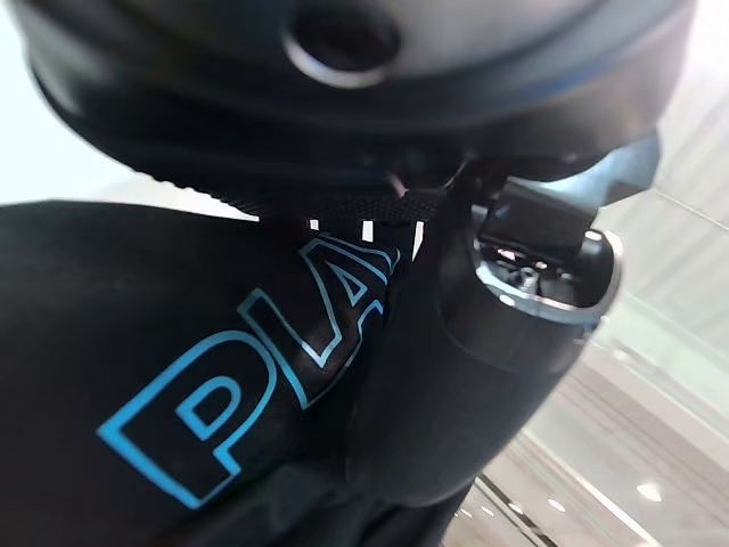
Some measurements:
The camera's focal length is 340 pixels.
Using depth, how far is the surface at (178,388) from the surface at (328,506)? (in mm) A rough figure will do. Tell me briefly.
Estimated: 50 mm.

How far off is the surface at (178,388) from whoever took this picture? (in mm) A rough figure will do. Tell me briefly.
Its depth is about 67 mm.

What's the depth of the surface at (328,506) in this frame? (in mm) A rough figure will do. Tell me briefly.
The depth is 89 mm.

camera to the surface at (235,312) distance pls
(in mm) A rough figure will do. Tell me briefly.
Around 74 mm.

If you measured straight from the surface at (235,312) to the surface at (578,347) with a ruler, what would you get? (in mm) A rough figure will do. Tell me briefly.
72 mm

